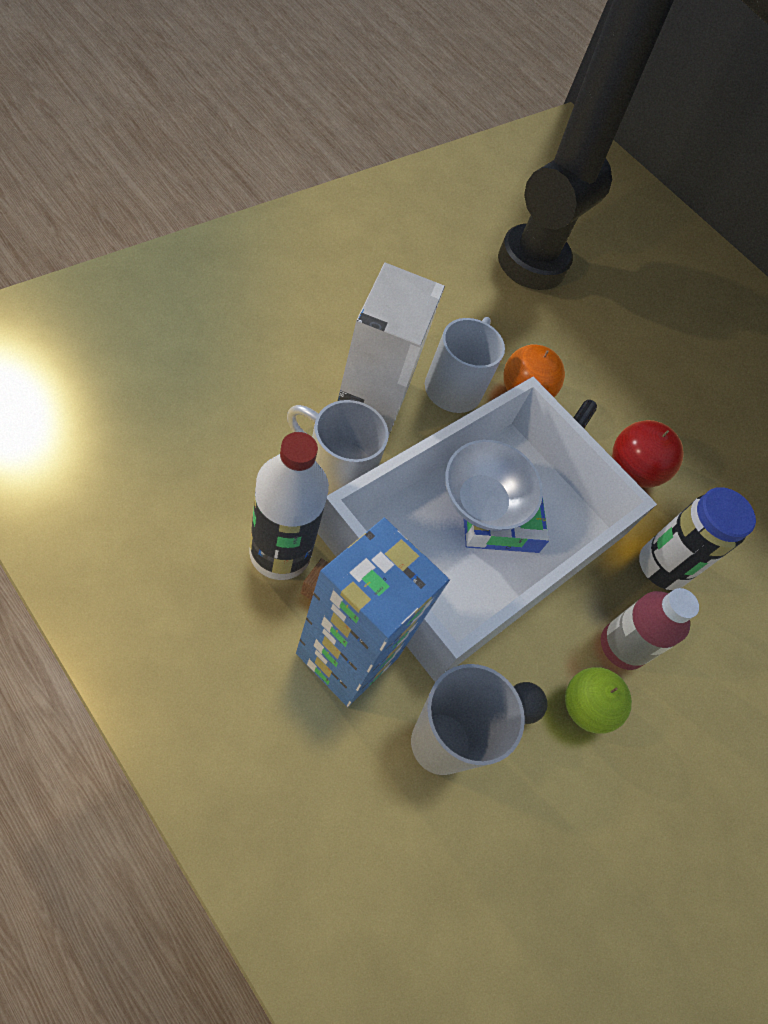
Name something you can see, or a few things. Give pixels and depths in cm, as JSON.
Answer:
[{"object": "bottle", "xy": [288, 508], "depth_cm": 64.8}, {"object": "ball", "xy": [532, 701], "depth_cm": 71.7}]

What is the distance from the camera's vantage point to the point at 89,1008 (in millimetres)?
1247

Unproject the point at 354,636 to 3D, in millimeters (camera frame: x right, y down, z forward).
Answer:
(-23, 99, 599)

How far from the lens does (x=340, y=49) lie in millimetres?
2723

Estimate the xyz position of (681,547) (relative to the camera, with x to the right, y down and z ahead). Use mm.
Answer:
(310, 37, 789)

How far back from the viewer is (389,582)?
0.575m

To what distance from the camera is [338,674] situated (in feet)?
2.234

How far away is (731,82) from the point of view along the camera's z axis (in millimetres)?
1086

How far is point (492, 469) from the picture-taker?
83.3 centimetres

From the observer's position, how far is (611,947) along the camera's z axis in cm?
66.3

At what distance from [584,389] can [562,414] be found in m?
0.150

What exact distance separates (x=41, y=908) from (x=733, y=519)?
1.278 metres

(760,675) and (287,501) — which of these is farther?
(760,675)

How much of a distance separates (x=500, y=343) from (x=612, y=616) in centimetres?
33.4

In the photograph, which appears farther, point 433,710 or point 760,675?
point 760,675

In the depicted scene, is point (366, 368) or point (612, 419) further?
point (612, 419)

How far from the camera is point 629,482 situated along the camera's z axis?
2.703 ft

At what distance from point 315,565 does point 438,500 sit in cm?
17.6
